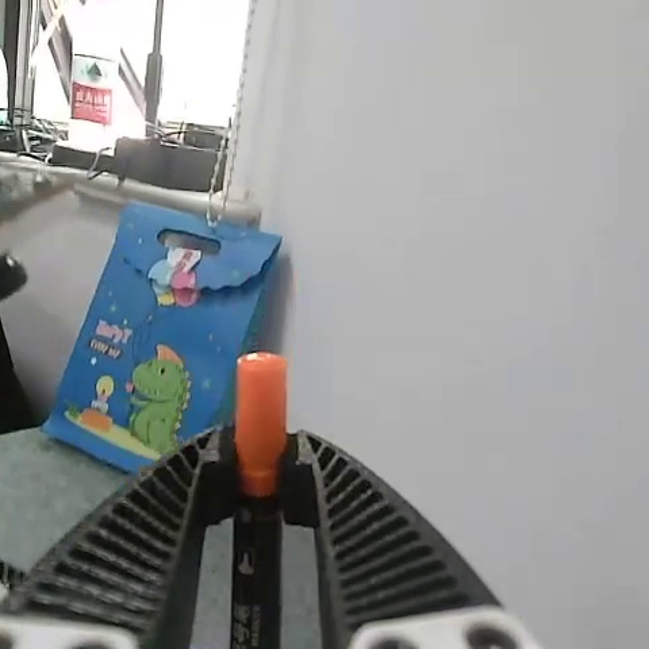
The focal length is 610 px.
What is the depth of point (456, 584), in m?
0.083
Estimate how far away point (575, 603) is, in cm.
44.0
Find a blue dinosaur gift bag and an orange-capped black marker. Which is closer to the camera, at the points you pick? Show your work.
Blue dinosaur gift bag: pixel (175, 311), depth ≈ 61.1 cm
Orange-capped black marker: pixel (261, 372), depth ≈ 12.0 cm
Depths: 12.0 < 61.1
Answer: orange-capped black marker
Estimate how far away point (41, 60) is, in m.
1.285
